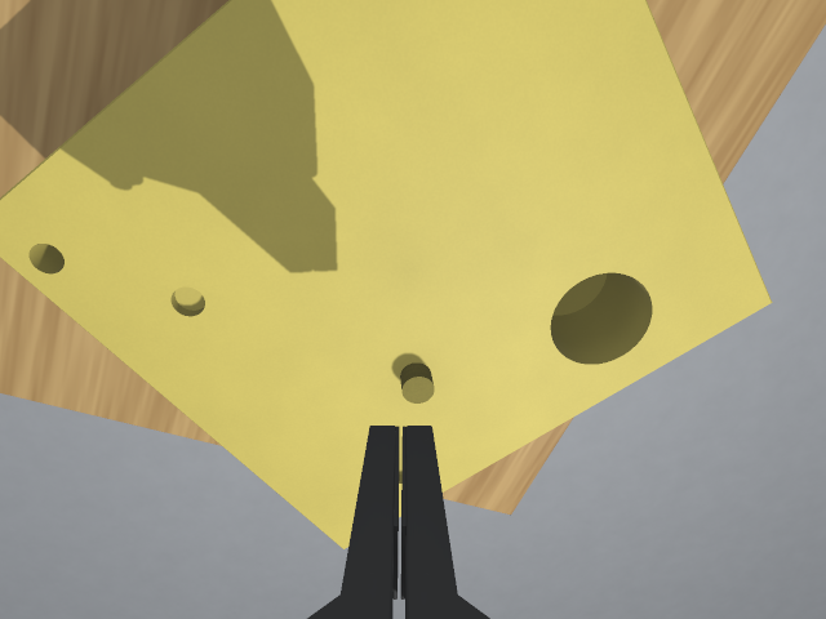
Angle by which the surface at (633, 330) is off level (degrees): 90
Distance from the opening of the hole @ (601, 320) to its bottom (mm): 37
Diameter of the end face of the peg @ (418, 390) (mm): 11
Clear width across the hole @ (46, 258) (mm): 9
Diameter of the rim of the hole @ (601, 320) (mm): 34
